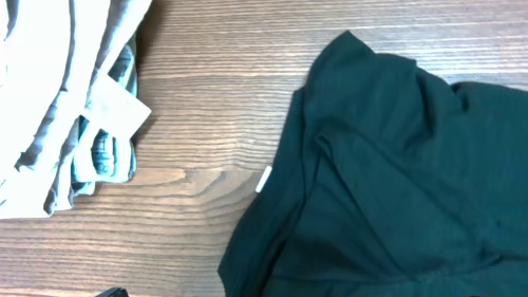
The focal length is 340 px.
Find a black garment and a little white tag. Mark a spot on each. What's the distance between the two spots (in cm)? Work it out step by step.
Black garment: at (448, 195), depth ≈ 30.4 cm
Little white tag: at (117, 111), depth ≈ 28.2 cm
Gap across the image ≈ 29.1 cm
Depth gap = 30.4 − 28.2 = 2.2 cm
Distance = √(gap across the image² + depth gap²) = √(29.1² + 2.2²) = 29.2 cm
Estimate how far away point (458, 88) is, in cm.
30.1
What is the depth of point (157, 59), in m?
0.33
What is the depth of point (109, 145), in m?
0.30
